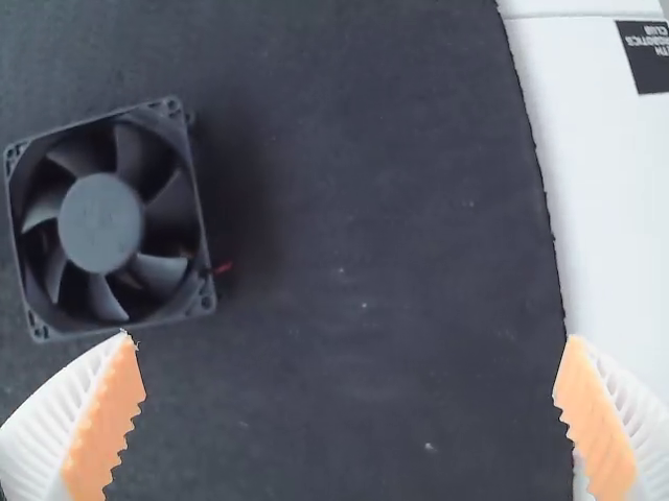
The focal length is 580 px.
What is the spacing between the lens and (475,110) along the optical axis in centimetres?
26.5

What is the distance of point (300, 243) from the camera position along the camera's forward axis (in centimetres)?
26.3

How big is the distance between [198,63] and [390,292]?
0.144 meters

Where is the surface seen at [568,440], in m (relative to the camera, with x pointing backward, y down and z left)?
(-0.279, 0.097, -0.123)

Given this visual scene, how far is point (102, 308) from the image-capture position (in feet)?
0.754

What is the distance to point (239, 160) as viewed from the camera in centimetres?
25.9

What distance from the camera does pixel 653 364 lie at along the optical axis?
0.288m

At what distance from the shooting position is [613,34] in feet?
0.926

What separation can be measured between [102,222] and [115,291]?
30 millimetres

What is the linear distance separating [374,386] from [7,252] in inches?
7.92

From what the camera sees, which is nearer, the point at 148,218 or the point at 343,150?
the point at 148,218

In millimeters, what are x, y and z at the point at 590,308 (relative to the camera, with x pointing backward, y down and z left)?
(-283, 24, -133)

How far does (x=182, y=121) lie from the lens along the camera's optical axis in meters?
0.226

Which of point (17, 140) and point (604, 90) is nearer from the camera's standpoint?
point (17, 140)

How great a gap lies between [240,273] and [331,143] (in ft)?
0.240

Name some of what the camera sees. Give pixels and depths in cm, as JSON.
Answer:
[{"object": "fan", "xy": [110, 245], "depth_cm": 22.6}]

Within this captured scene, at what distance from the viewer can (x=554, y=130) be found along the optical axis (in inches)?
10.93
